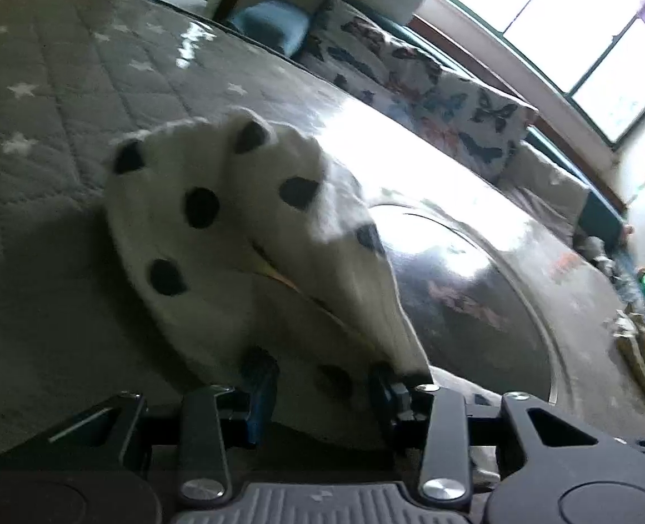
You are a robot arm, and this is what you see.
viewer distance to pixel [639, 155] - 2378mm
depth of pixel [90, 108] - 271mm
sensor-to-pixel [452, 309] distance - 345mm
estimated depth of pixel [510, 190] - 1893mm
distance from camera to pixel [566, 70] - 2380mm
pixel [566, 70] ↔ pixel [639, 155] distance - 861mm
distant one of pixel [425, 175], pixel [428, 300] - pixel [425, 175]
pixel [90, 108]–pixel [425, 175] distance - 411mm
